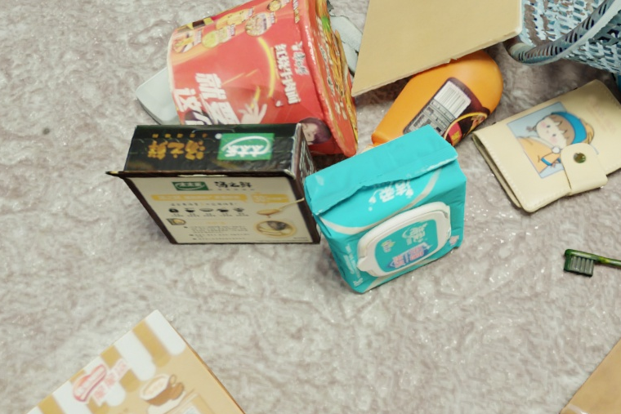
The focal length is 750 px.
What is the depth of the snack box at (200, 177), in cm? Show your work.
Opposite edges: (107, 173), (314, 171)
Actual span ≈ 14.0 cm
Apparent span = sqrt((314 - 107)^2 + (173 - 171)^2) = 207 px
Distance = focal length * actual span / apparent span = 750 * 14.0 / 207 = 50.7 cm
